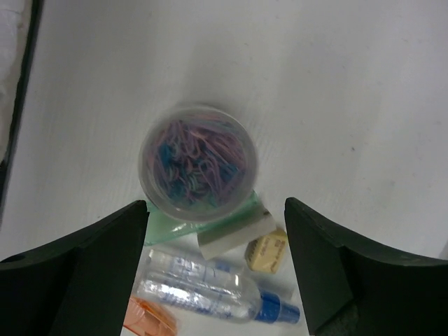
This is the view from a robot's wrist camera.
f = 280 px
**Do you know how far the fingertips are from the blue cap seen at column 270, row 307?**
10.7 cm.

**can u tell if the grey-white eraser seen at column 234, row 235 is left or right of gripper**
Right.

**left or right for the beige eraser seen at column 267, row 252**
Right.

